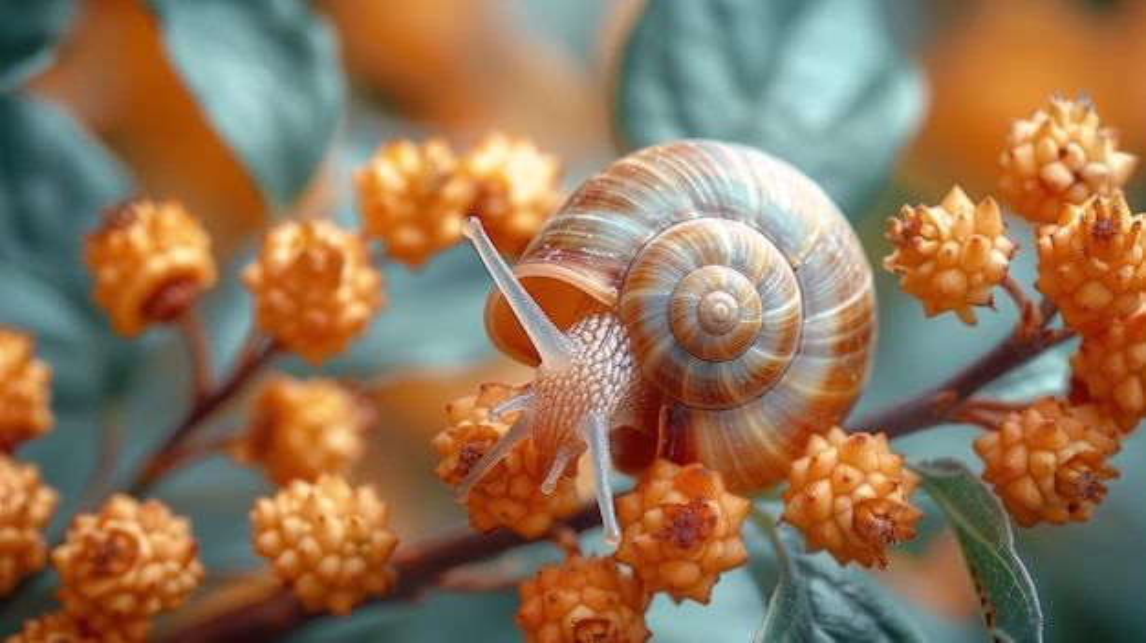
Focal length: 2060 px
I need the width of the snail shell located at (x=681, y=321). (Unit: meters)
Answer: 0.024 m
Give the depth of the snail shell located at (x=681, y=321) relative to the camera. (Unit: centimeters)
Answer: 11.9 cm
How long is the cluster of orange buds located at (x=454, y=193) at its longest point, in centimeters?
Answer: 1.3 cm
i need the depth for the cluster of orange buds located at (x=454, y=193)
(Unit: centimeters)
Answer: 13.7 cm
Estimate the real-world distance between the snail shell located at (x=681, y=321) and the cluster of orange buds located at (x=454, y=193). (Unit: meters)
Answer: 0.025 m
